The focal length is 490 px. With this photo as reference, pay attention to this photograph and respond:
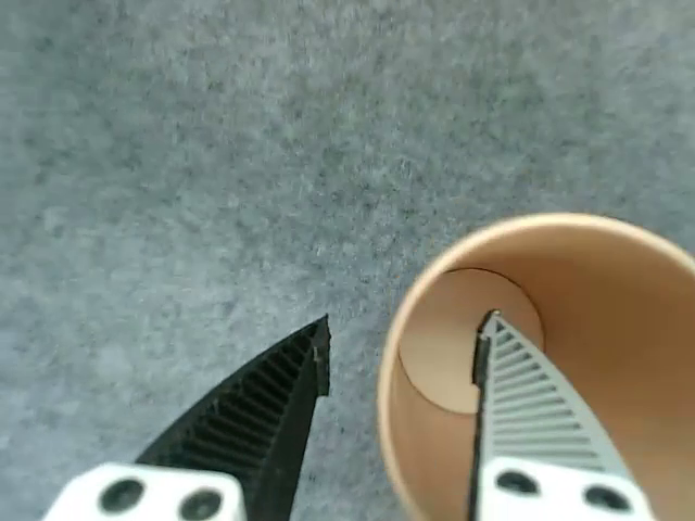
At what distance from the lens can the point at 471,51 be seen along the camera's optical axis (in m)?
0.182

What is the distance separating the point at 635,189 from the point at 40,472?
0.246m

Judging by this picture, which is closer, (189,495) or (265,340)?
(189,495)

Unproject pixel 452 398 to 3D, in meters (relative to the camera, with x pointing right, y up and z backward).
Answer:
(0.039, -0.051, -0.178)

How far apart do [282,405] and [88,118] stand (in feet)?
0.485

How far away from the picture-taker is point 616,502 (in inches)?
2.84

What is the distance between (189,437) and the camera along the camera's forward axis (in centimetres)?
8.8

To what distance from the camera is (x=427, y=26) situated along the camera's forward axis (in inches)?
7.19

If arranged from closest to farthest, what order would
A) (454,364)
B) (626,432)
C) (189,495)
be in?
1. (189,495)
2. (626,432)
3. (454,364)

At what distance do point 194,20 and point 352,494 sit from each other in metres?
0.188

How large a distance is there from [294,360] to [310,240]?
0.073m

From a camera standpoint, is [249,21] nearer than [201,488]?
No

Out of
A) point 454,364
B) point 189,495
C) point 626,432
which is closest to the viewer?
point 189,495

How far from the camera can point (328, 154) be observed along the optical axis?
0.185 meters

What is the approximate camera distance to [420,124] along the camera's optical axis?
0.184 metres

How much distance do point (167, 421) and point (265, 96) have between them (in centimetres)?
12.8

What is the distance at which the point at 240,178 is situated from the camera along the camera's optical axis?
7.32 inches

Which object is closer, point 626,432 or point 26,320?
point 626,432

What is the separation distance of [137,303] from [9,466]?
8.0 cm

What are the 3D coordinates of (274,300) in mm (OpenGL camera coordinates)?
(-27, -16, -185)

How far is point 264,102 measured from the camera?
18.6cm

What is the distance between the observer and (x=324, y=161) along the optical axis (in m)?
0.185

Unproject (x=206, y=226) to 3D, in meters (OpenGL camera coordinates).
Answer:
(-0.052, 0.012, -0.186)
